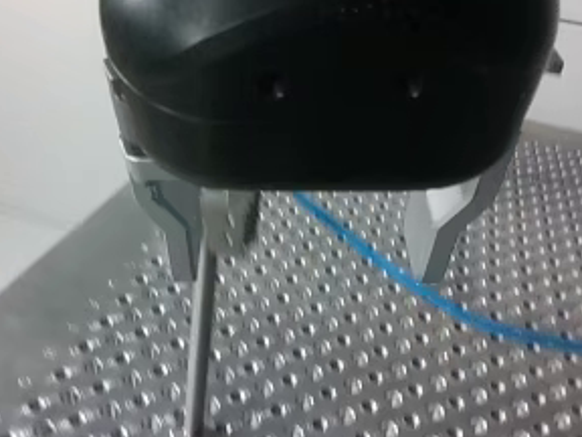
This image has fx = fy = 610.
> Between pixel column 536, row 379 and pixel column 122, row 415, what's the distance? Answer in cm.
around 21.3 centimeters
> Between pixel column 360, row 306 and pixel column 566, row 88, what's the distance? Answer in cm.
around 87.5 centimeters
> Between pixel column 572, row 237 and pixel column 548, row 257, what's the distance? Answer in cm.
around 4.4 centimeters
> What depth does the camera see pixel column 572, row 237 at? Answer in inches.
around 18.4 inches
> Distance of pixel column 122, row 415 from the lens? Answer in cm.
around 26.9 centimeters
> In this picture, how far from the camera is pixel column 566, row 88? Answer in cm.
around 107.6 centimeters
